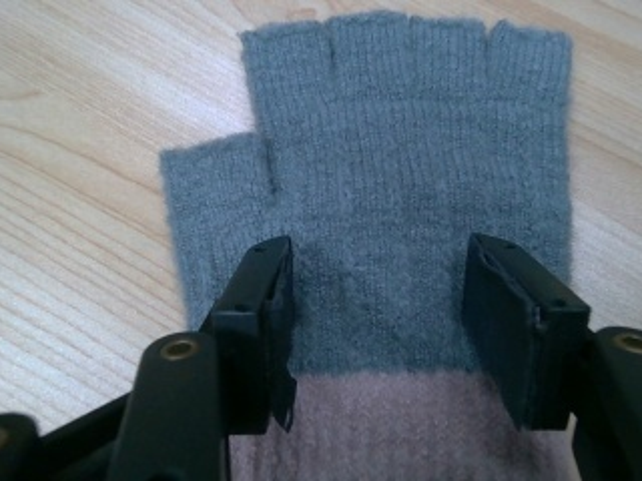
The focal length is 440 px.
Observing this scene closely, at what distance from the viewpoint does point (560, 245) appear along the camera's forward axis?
0.111 metres

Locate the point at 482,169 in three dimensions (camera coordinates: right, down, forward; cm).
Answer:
(3.8, -1.7, 10.1)

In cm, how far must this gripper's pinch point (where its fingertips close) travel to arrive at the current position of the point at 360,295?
1.7

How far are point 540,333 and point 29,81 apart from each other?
0.159 meters

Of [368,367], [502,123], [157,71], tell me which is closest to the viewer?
[368,367]

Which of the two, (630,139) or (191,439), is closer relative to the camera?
(191,439)

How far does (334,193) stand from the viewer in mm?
102

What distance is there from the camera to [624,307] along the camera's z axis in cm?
11.0

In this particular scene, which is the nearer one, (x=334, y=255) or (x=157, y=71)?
(x=334, y=255)

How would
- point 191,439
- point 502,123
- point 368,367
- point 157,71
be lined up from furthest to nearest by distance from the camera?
point 157,71 → point 502,123 → point 368,367 → point 191,439

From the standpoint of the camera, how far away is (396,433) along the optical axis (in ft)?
0.353

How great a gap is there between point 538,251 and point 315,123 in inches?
2.44

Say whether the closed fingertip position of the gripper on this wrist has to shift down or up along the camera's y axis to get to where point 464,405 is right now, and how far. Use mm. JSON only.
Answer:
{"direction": "down", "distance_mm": 35}

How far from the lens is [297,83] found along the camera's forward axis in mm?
119

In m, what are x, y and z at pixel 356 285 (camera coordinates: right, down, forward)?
(0.008, 0.010, 0.097)

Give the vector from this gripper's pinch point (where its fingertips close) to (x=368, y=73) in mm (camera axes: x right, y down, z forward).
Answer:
(-2, -51, 2)

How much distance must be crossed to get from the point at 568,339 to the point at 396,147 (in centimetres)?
5.8

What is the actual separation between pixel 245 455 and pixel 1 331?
7.5 centimetres

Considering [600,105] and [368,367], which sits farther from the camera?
[600,105]

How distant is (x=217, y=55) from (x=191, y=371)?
0.355ft

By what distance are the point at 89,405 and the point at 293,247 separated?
69mm

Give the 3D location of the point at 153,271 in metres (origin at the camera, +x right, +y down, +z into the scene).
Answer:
(-0.046, 0.009, 0.123)

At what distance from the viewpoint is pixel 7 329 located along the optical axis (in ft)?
0.399

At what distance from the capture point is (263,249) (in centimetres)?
9.1

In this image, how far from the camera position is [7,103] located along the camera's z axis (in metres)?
0.139

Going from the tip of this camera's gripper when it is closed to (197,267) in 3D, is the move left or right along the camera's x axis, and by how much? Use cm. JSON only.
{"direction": "left", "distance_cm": 4.8}

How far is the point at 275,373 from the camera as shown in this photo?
0.248 ft
